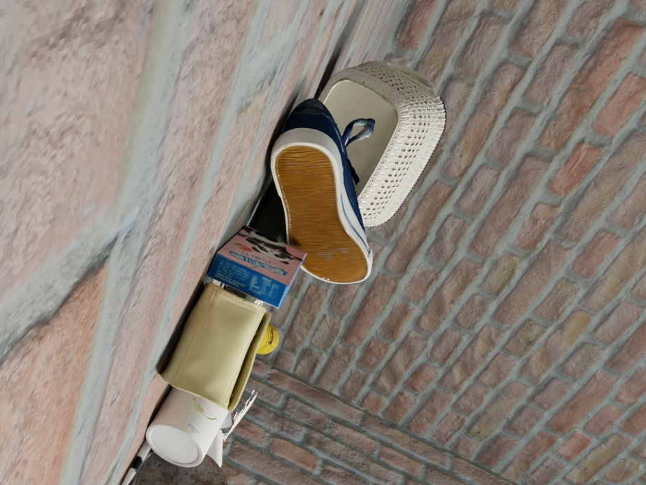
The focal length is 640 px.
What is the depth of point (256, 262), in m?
0.73
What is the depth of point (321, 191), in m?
0.75
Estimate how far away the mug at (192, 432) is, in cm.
83.2
